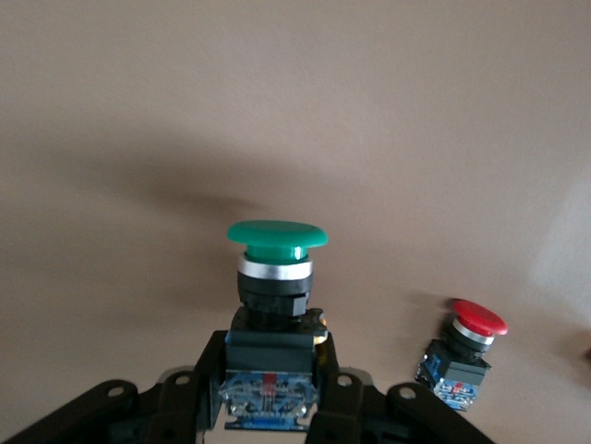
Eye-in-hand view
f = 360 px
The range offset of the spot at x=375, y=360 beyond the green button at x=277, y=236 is 0.144 m.
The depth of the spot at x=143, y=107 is 0.220 m.
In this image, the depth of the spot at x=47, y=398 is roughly 0.256 m.
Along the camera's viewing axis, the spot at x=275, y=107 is 0.231 m out.
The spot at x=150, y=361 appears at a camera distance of 0.260 m.
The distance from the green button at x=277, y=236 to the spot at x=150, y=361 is 0.182 m.
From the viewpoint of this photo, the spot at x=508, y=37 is 0.240 m away.
